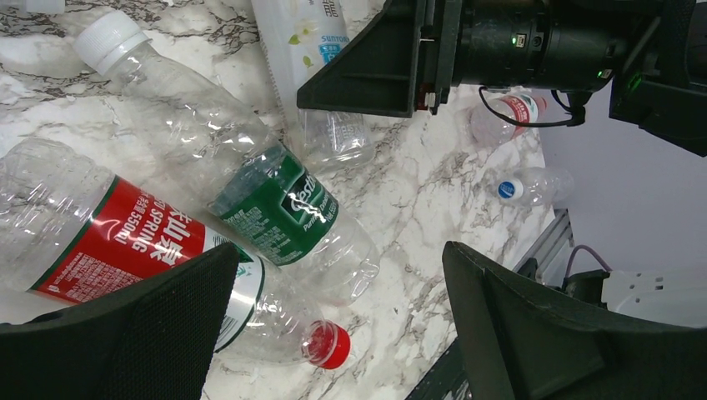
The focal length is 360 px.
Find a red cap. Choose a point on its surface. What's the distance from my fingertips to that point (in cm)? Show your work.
Where the fingertips would meet: at (339, 249), depth ≈ 14.9 cm
Red cap: at (330, 343), depth ≈ 25.9 cm
Ahead = object depth − fingertip depth = 25.9 − 14.9 = 11.0 cm
Right of the fingertips ≈ -1.2 cm
Down from the fingertips ≈ 8.2 cm
Distance = √(ahead² + right² + down²) = √(11.0² + (-1.2)² + 8.2²) = 13.8 cm
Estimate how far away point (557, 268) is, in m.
0.717
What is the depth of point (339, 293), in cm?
27.7
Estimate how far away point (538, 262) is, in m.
0.655
